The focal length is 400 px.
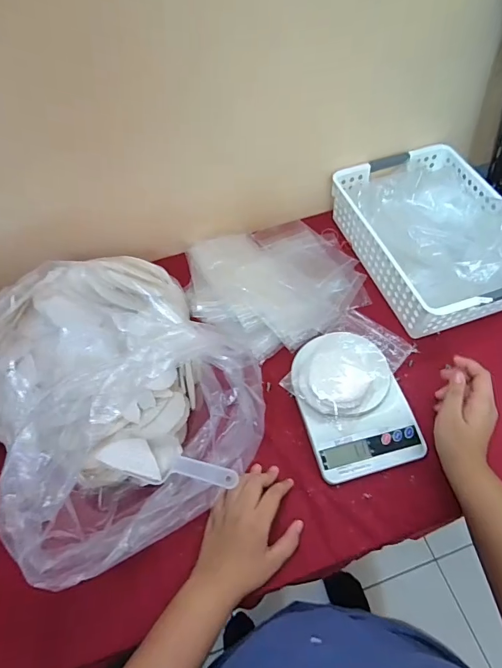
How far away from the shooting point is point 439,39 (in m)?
0.574

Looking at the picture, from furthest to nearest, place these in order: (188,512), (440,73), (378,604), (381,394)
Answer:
(378,604), (440,73), (381,394), (188,512)

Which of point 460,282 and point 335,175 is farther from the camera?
point 335,175

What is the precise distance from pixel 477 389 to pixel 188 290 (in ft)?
1.335

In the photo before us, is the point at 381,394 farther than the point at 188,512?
Yes

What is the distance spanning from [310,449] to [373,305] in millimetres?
240

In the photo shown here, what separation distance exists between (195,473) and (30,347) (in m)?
0.257

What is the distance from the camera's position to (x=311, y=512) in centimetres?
45.4

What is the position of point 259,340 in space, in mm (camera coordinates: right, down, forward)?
(12, 9, 551)

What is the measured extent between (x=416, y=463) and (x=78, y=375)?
38.6 cm

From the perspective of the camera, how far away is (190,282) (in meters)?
0.618

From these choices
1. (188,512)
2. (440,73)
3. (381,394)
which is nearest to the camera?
(188,512)

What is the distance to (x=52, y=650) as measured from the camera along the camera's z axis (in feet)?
1.406

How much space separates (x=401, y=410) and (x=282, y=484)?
17.4cm

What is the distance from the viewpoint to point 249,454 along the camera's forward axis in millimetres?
465

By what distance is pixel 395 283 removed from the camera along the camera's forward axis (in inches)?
22.12

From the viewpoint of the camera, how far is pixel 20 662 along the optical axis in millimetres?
415

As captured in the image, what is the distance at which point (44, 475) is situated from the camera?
1.092ft

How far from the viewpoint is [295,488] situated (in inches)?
18.44

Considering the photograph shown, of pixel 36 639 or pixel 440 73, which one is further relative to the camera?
pixel 440 73

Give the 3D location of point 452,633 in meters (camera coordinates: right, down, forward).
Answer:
(0.540, 0.801, 1.074)

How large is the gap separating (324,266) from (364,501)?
347mm

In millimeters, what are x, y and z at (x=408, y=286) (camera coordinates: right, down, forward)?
(206, -62, 526)
